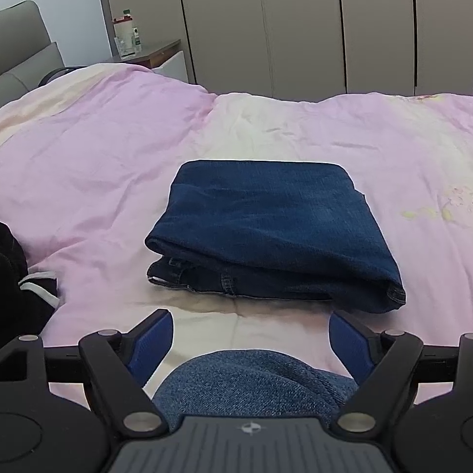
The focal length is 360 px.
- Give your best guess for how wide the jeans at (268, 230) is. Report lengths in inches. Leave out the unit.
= 10.6
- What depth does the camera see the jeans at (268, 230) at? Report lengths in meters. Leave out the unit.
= 0.410
